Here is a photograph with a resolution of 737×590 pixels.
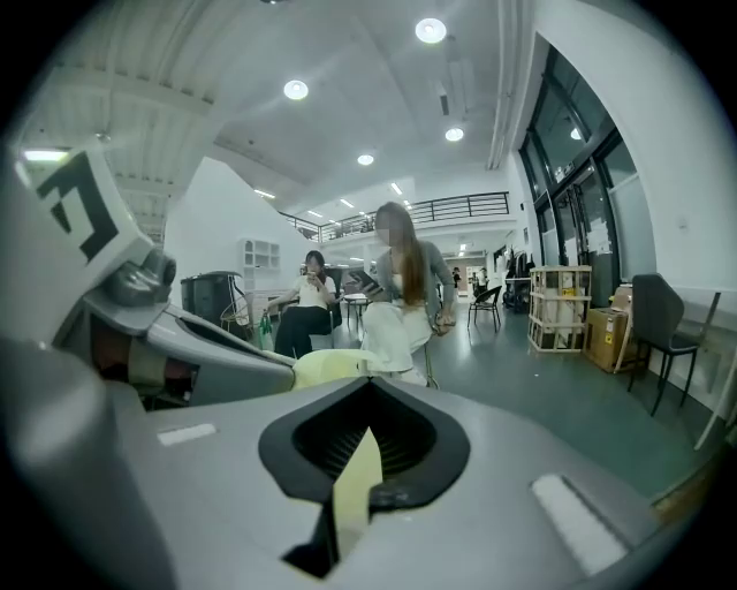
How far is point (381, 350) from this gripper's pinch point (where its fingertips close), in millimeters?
737

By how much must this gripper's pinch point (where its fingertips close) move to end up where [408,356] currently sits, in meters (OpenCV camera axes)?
(0.182, 0.253, 0.685)

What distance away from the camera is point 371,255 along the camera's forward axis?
6.900 meters

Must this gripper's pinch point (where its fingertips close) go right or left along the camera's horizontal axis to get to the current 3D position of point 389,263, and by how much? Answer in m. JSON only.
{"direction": "right", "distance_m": 0.120}

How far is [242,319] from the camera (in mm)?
2230

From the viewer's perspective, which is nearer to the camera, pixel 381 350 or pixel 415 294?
pixel 381 350

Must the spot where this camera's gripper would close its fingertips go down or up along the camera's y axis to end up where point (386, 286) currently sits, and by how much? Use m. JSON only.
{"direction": "up", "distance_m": 0.091}

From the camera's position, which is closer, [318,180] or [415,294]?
[415,294]

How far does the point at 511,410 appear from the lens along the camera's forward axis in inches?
30.66

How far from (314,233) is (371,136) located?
4.756 meters

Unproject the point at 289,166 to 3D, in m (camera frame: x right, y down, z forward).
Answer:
(-3.131, -4.826, 5.450)

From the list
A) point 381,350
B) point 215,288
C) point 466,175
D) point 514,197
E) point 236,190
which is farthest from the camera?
point 466,175

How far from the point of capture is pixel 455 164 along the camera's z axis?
477.4 cm

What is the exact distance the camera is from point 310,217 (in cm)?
746.3

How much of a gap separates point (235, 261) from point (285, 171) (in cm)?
494.1

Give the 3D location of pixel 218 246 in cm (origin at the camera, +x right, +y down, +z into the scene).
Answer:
(-306.4, -93.0, 275.9)

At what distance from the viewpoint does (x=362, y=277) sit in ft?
2.313

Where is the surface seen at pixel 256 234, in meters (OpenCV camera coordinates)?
(-2.747, -1.384, 3.601)

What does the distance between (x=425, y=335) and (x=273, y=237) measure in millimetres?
4551

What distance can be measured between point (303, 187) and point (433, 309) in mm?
7916

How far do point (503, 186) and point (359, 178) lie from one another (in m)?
5.105

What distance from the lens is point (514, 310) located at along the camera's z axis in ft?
10.922

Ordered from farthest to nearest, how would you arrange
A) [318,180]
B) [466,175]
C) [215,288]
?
[318,180], [466,175], [215,288]

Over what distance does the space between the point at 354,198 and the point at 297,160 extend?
8.959ft

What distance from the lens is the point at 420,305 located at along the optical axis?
98.9cm

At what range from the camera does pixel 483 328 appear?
246.4 cm

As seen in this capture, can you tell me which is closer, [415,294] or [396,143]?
[415,294]
